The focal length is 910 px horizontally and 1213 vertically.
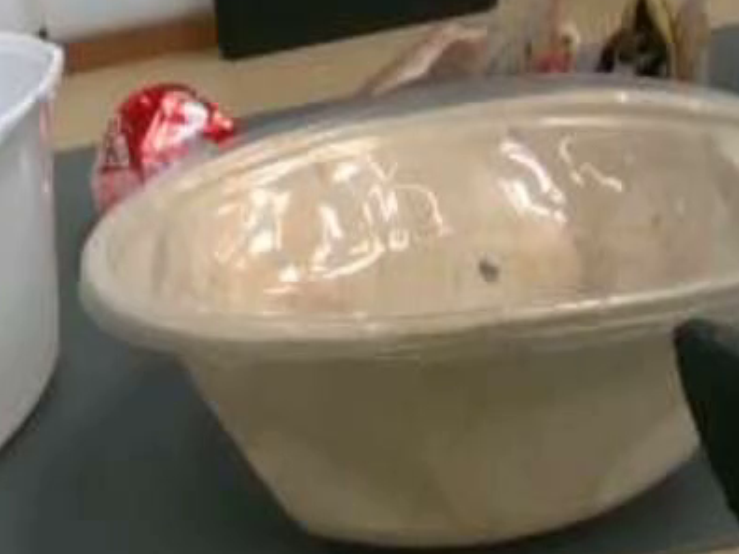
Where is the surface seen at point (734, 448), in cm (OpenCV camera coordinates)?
(4.1, 1.5, 11.3)

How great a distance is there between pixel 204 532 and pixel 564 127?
0.15 meters

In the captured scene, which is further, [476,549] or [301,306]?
[301,306]

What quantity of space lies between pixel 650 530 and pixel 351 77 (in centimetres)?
43.6

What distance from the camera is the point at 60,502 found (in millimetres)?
281

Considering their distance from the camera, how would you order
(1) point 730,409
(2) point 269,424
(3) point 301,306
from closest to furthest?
(1) point 730,409 → (2) point 269,424 → (3) point 301,306

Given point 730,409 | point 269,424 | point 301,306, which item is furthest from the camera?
point 301,306

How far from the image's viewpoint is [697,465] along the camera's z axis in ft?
0.89

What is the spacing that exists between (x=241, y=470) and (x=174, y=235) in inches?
2.37

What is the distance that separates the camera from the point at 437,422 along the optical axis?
215 millimetres

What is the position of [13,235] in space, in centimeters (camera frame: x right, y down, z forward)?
(-12.0, -1.0, 29.3)

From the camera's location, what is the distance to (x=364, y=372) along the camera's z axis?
0.678 feet

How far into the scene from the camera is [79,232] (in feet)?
1.50

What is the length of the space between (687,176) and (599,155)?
0.092 feet

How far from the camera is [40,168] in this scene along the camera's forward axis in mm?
311

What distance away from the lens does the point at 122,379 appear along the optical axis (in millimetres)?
337

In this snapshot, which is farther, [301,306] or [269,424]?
[301,306]

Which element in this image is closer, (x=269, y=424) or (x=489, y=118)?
(x=269, y=424)

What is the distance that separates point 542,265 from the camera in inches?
12.09

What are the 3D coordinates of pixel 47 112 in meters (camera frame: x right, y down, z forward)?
(-0.115, -0.044, 0.313)

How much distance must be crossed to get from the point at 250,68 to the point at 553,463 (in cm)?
52.0

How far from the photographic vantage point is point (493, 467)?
8.82 inches

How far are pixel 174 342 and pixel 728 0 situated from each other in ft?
1.86
